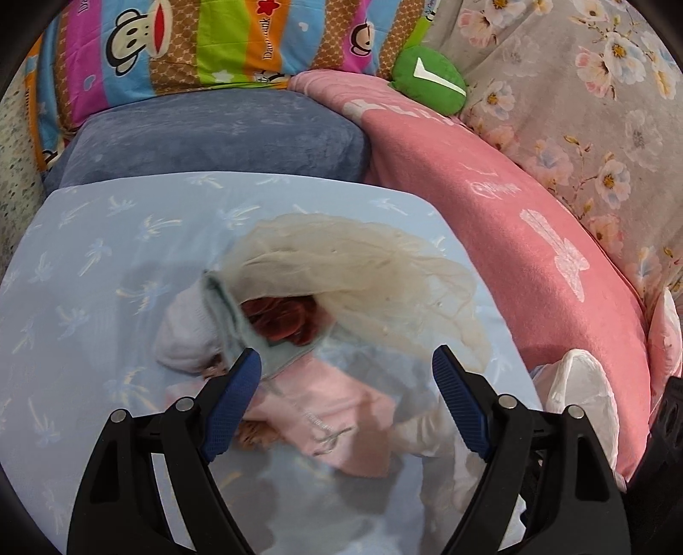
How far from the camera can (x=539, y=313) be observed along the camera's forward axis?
0.371m

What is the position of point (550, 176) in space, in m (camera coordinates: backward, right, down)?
(-0.750, 0.800, -0.406)

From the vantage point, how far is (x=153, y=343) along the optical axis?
157 millimetres

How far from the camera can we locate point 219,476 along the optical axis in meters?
0.120

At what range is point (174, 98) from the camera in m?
0.471

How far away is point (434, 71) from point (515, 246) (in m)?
0.930

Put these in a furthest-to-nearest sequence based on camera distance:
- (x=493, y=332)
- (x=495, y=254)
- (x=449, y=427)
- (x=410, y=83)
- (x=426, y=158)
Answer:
1. (x=410, y=83)
2. (x=426, y=158)
3. (x=495, y=254)
4. (x=493, y=332)
5. (x=449, y=427)

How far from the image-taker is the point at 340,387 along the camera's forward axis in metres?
0.186

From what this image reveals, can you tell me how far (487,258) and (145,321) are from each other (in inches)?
19.94

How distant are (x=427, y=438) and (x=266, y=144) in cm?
53.7

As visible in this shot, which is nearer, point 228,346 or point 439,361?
point 439,361

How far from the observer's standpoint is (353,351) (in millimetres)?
212

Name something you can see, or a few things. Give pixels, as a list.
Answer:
- blue sheet [107, 265]

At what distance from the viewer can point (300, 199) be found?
1.030 feet

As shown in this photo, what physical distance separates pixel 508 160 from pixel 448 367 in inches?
40.87

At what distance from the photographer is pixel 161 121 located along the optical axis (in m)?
0.375

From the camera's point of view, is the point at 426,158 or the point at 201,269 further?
the point at 426,158

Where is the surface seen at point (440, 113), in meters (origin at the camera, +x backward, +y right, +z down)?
(-0.923, 0.404, -0.720)
